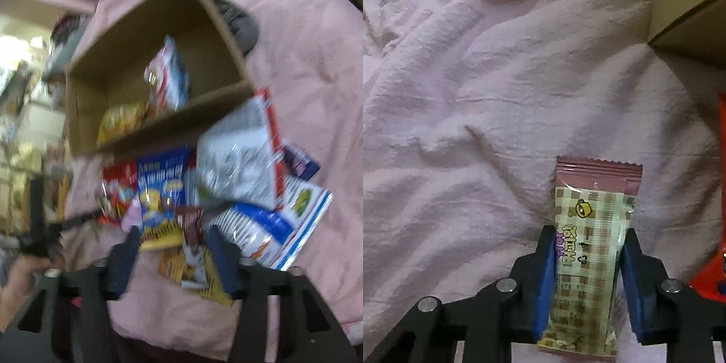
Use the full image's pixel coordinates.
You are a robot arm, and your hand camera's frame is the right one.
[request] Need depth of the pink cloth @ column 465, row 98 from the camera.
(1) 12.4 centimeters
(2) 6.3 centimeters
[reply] (1)
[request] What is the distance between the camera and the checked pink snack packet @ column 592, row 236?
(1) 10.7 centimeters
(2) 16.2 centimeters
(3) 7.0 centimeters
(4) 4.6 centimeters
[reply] (1)
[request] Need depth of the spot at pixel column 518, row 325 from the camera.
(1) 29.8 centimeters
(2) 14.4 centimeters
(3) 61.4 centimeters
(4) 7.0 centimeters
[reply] (4)
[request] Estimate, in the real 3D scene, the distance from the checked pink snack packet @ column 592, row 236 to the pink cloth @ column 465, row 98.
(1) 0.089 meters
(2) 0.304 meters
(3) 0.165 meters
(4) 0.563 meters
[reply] (1)
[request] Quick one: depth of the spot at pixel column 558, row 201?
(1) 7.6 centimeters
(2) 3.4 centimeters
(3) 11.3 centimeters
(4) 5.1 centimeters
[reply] (3)
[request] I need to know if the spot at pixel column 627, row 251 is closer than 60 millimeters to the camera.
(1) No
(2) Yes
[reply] (1)
